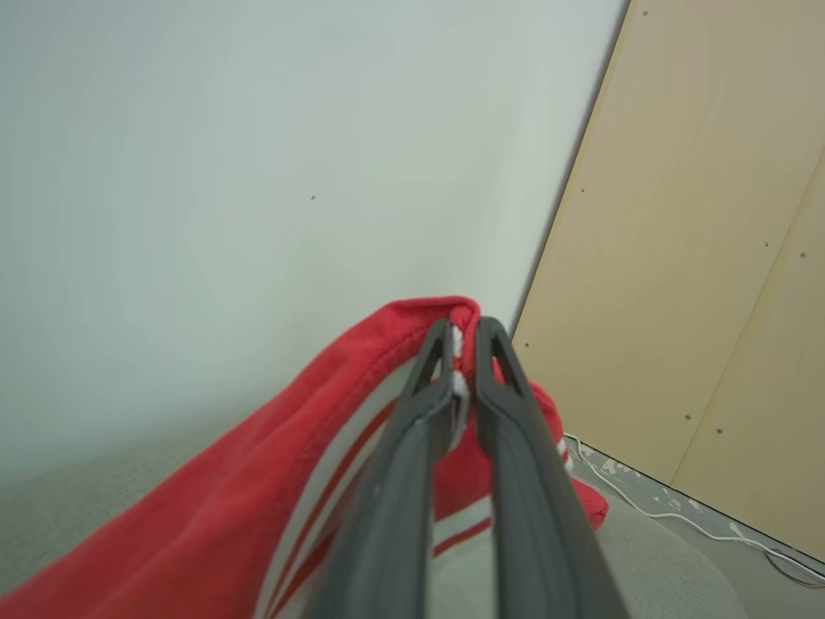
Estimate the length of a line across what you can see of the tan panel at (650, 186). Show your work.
Physical size: about 41.2 cm
Opposite edges: (577, 158), (784, 237)
Size in pixels = sqrt((784 - 577)^2 + (237 - 158)^2) = 222 px
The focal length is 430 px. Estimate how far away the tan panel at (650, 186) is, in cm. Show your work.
Distance from the camera = focal length * physical size / size in pixels = 430 * 41.2 / 222 = 79.8 cm
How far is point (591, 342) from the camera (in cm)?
92.4
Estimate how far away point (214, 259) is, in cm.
46.2
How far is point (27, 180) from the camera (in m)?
0.32
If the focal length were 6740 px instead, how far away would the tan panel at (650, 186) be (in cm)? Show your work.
Distance from the camera = focal length * physical size / size in pixels = 6740 * 41.2 / 222 = 1250.8 cm
